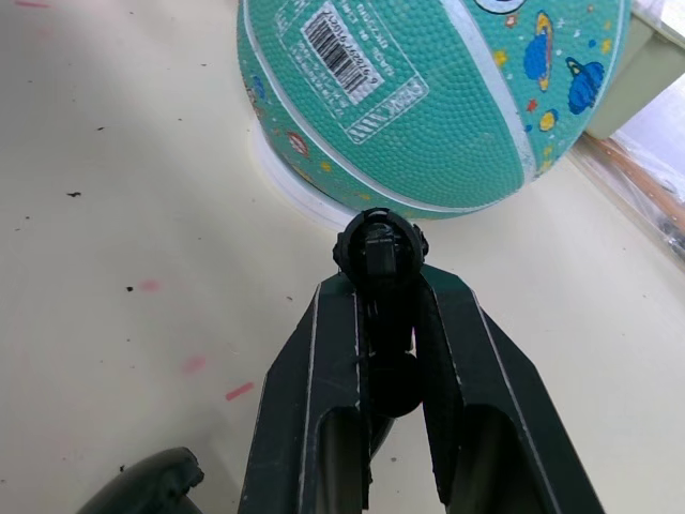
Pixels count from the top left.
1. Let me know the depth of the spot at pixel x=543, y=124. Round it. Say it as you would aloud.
Six inches
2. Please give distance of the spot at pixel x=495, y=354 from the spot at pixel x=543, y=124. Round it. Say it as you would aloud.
Four inches
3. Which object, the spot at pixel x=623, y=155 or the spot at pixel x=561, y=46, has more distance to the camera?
The spot at pixel x=623, y=155
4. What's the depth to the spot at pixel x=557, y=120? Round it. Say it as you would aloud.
Six inches
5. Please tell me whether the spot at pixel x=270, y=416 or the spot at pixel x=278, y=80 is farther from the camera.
The spot at pixel x=278, y=80
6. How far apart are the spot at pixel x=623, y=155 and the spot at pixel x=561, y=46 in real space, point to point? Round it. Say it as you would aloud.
Fifteen inches
